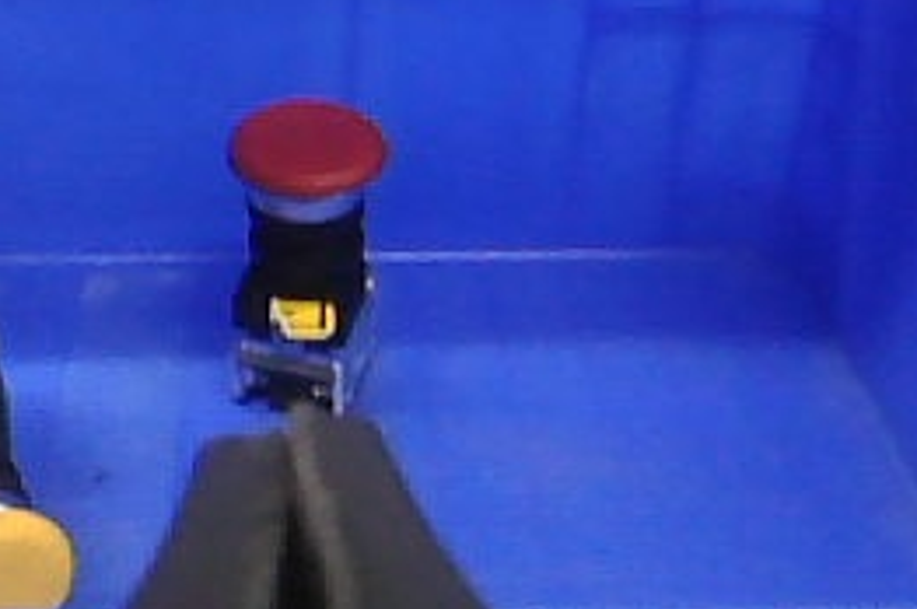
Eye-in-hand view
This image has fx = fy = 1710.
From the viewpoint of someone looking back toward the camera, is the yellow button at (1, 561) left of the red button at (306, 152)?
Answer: No.
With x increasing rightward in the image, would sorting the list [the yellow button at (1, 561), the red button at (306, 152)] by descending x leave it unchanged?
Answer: No.
